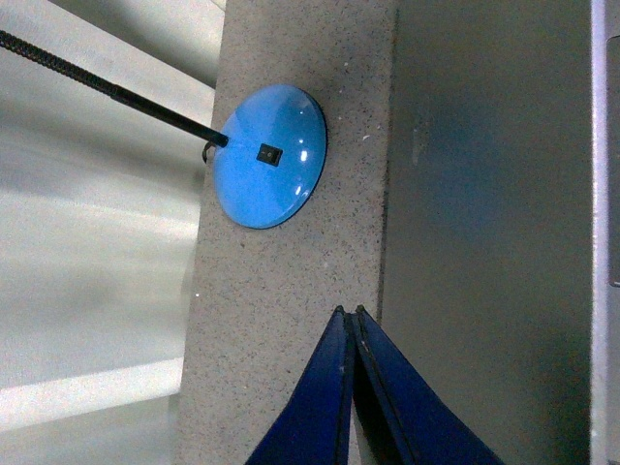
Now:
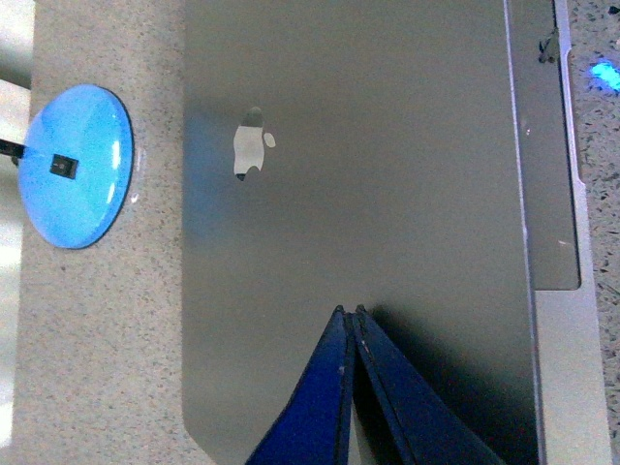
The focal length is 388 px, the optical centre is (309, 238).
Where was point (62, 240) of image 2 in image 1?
[247, 219]
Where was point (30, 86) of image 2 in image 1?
[215, 85]
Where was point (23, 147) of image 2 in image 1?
[225, 137]
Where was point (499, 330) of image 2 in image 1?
out of view
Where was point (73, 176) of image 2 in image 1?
[276, 164]
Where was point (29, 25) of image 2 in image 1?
[218, 32]
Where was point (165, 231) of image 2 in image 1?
[358, 218]
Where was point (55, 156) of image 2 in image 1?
[263, 145]
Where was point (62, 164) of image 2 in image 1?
[269, 152]
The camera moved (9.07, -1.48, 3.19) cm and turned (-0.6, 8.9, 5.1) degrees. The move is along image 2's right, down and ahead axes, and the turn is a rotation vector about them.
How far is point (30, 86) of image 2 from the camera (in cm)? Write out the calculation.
Same point in image 1: (215, 85)
Lens distortion: small
Corrected for the turn = (215, 85) rotated by (0.6, -8.9, -5.1) degrees = (133, 84)
Shift in x = 133 − 30 = 103 px
Pixels from centre = 133 − 309 = -176 px
Depth = (focal length × move right − pixels from centre × move ahead) / shift = (388 × 9.07 − (-176) × 3.19) / 103 = (3519.16 − (-561.44)) / 103 = 4080.6 / 103 = 39.6 cm
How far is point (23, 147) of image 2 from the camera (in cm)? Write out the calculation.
Same point in image 1: (225, 137)
Lens distortion: small
Corrected for the turn = (225, 137) rotated by (0.6, -8.9, -5.1) degrees = (149, 139)
Shift in x = 149 − 23 = 126 px
Pixels from centre = 149 − 309 = -160 px
Depth = (focal length × move right − pixels from centre × move ahead) / shift = (388 × 9.07 − (-160) × 3.19) / 126 = (3519.16 − (-510.4)) / 126 = 4029.56 / 126 = 32.0 cm
